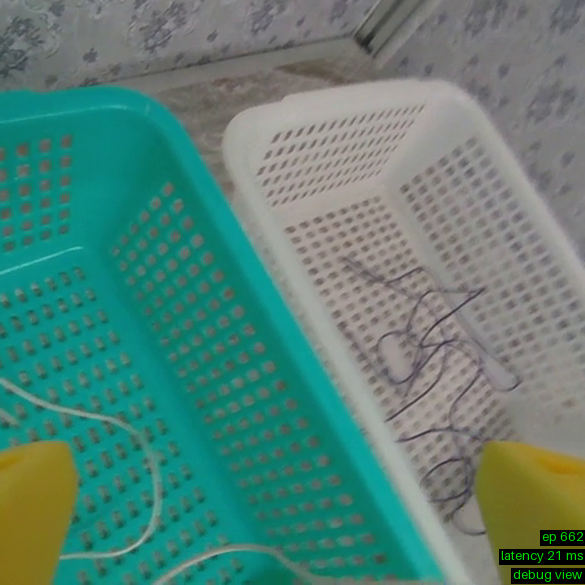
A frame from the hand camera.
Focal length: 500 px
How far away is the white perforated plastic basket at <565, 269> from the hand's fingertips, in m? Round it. Around 0.38 metres to the white perforated plastic basket at <565, 269>.
